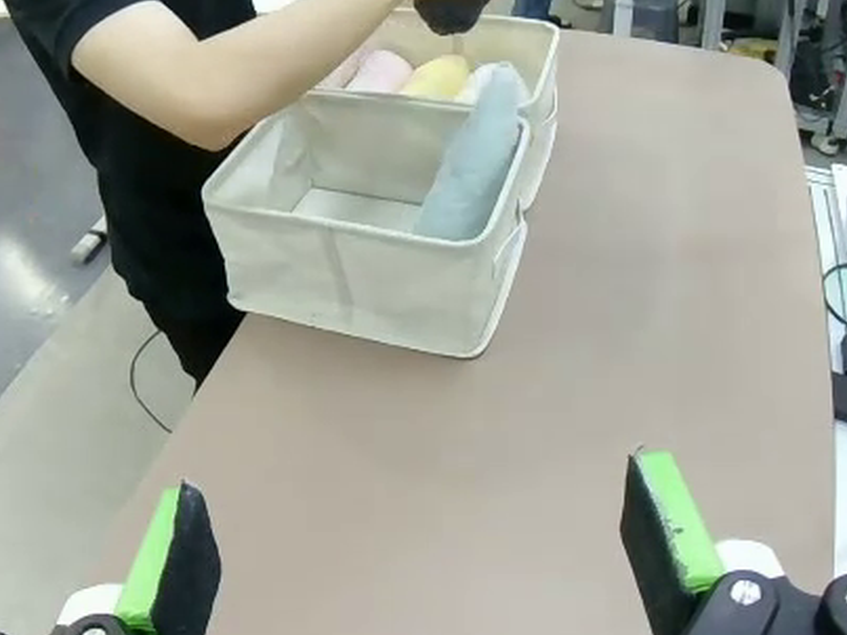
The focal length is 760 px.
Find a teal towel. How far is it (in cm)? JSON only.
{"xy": [473, 160], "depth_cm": 70.4}
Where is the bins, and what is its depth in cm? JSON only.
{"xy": [375, 232], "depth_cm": 64.5}
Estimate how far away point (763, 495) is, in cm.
56.1
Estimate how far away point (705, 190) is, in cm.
85.9
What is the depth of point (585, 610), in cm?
51.9
